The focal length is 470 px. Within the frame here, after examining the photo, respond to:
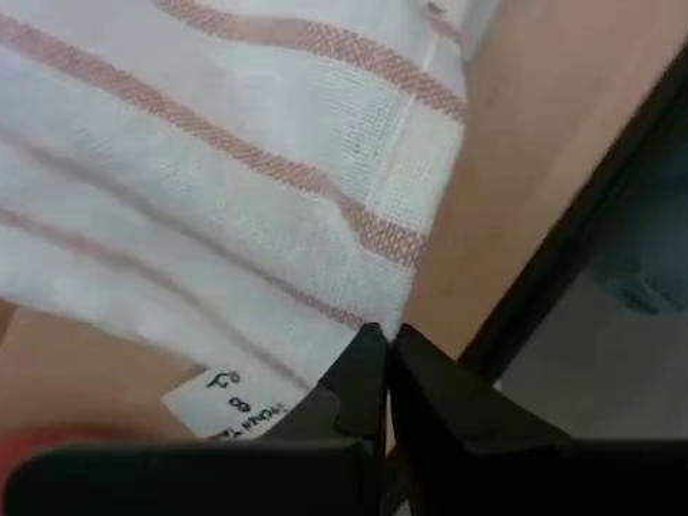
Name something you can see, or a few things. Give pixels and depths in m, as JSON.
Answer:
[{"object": "small tag", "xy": [227, 406], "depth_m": 0.174}]

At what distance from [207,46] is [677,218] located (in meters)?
0.421

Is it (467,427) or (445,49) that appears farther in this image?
(445,49)

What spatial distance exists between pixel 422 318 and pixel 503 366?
0.043 m

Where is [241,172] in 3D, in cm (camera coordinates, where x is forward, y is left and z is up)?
(14.4, 3.2, 2.6)

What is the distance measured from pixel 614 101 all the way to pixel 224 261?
0.144 metres

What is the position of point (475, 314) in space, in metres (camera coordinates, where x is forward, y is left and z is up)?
(0.180, -0.051, -0.022)

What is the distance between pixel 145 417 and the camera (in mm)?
180

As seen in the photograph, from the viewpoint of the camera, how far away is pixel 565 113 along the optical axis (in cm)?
15.9

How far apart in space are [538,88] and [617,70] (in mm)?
28

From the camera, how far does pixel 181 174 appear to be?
5.62 inches

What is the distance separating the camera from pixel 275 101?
13.8 centimetres

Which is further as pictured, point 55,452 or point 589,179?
point 589,179

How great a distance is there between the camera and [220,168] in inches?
5.65

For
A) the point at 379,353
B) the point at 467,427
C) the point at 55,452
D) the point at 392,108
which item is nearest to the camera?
the point at 55,452

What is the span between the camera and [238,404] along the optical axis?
173 millimetres

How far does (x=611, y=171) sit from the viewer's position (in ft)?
0.549

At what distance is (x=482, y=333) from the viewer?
184mm
